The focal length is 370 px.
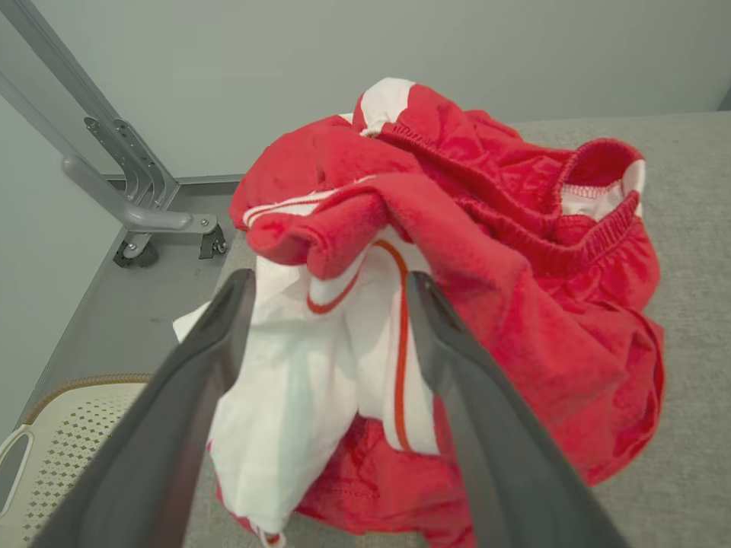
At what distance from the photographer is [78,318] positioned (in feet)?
1.991

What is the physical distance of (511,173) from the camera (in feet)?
0.689

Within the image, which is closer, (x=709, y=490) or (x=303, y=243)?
(x=303, y=243)

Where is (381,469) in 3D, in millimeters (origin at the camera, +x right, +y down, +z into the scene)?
(5, 66, 128)

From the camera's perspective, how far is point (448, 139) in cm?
21.7

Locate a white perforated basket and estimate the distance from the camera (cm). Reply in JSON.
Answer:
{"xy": [61, 449], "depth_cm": 45.6}

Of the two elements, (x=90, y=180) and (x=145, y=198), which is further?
(x=145, y=198)

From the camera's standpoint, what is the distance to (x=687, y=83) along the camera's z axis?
0.488 m

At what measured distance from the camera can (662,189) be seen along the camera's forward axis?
21.8cm

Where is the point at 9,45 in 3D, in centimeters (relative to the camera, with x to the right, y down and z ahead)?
(-51.5, -33.4, 44.9)

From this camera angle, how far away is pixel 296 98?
1.845 ft

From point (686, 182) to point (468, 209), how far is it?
0.132 metres

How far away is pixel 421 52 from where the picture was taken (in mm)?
490

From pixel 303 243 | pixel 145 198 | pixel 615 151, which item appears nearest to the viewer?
pixel 303 243

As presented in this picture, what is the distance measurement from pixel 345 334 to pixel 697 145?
0.822 ft

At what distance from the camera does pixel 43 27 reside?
477 mm

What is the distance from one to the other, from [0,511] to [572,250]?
0.671 m

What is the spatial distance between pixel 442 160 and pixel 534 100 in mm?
422
